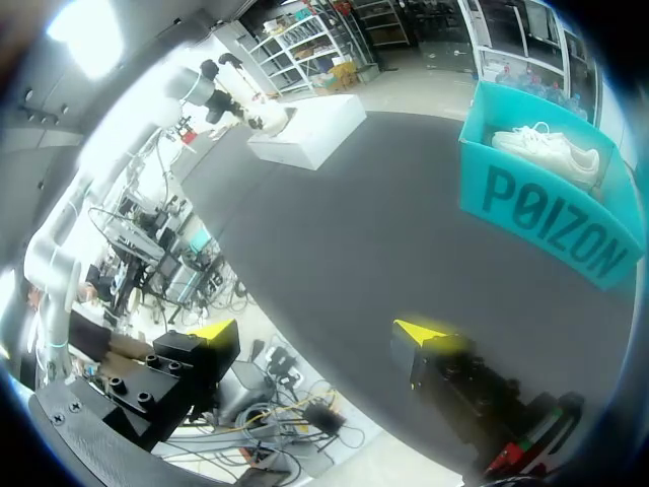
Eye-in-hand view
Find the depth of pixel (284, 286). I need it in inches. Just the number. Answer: 17.8
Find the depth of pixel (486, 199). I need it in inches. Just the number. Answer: 10.6
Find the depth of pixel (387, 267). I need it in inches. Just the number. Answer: 14.3
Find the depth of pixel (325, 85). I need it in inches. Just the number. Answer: 97.4
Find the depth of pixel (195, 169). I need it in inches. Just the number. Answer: 56.2
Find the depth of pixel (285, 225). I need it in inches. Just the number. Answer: 21.5
